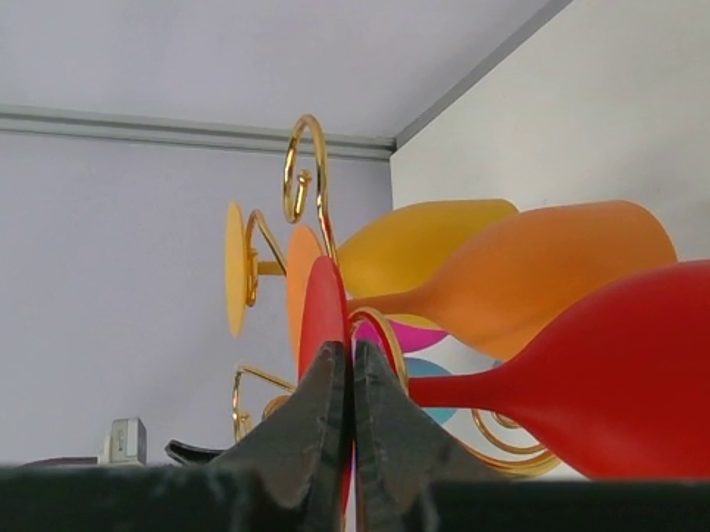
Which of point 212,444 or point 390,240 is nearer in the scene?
point 390,240

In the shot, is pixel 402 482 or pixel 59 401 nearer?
pixel 402 482

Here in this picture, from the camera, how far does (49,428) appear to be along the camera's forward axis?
0.780m

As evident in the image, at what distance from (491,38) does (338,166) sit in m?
0.341

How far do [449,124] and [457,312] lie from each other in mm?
581

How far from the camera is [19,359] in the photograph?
783 mm

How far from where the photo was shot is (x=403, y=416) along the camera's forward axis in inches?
3.76

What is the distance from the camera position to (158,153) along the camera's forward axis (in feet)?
2.927

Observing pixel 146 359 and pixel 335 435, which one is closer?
pixel 335 435

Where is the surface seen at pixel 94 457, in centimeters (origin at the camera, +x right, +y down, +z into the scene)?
(-32.4, 23.9, 78.7)

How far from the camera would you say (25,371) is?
2.568ft

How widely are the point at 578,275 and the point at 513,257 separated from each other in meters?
0.029

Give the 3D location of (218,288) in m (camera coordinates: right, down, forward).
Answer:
(-0.191, 0.032, 0.888)

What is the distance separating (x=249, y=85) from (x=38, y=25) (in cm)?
24.2

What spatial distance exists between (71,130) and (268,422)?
86.1 centimetres

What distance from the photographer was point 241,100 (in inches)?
32.97

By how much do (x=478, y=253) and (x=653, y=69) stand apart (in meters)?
0.331

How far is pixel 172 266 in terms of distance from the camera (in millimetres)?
870

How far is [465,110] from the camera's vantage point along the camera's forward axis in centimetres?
78.1

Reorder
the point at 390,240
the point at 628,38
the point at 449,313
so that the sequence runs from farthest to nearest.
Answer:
the point at 628,38, the point at 390,240, the point at 449,313

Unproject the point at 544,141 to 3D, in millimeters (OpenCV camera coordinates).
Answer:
(191, -125, 638)

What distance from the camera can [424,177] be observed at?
2.892 feet

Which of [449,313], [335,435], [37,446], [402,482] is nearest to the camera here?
[402,482]
